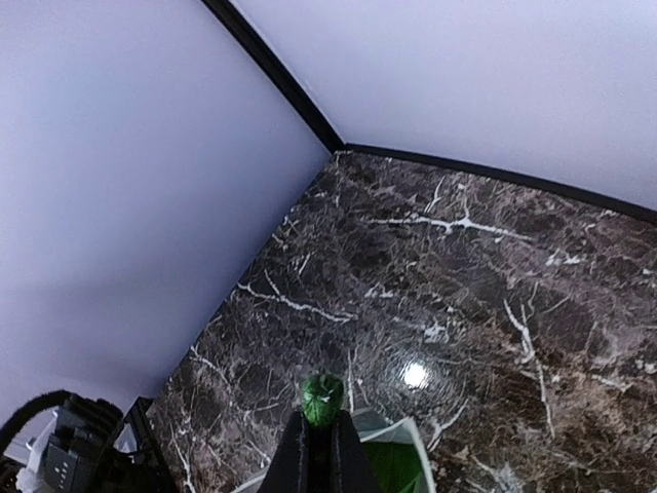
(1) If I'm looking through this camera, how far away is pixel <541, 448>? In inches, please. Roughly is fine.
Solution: 10 inches or so.
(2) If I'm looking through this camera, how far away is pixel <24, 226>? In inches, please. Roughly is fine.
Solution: 17 inches or so.
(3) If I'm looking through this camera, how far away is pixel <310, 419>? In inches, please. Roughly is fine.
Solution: 3 inches or so.
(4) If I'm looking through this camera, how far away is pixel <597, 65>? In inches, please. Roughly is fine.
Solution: 9 inches or so.
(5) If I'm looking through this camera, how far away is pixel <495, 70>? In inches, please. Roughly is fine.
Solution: 14 inches or so.
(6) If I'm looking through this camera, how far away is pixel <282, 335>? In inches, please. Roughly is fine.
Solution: 21 inches or so.
